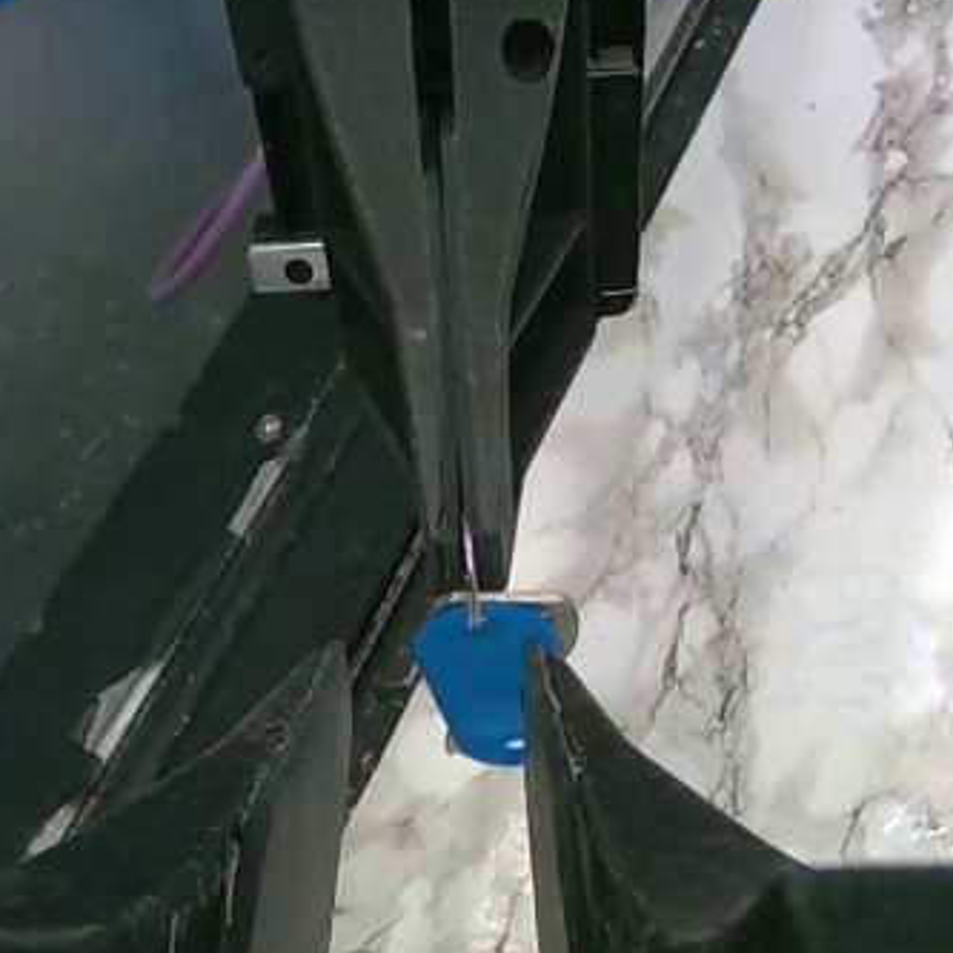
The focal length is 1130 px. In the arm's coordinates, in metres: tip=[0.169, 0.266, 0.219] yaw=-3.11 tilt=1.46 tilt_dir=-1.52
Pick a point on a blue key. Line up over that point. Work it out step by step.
Blue key: pixel (467, 659)
Where the gripper would land: (471, 765)
Offset right in the image: about 0.001 m
Offset up in the image: about 0.012 m
Image right, in the arm's axes = (cos(yaw), sin(yaw)) = (cos(-3.11), sin(-3.11)) = (-1.000, -0.032)
Image up, in the arm's axes = (-sin(yaw), cos(yaw)) = (0.032, -1.000)
Move = offset right * image right + offset up * image up = 0.001 * (-1.000, -0.032) + 0.012 * (0.032, -1.000) = (-0.001, -0.012) m
New position = tip + move = (0.169, 0.266) + (-0.001, -0.012) = (0.168, 0.254) m
Length of the move = sqrt((-0.001)^2 + (-0.012)^2) = 0.012 m
Lined up already (within 0.02 m)? 0.012 < 0.02, so yes
